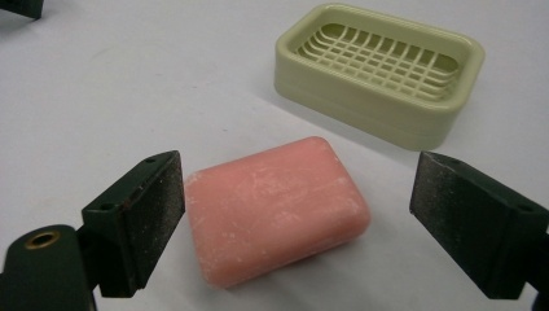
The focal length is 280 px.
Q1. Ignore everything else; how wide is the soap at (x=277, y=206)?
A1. 51 mm, roughly.

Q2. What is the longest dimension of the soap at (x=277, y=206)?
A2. 73 mm, roughly.

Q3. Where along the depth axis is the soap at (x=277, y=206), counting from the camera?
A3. The soap at (x=277, y=206) sits about 122 mm away.

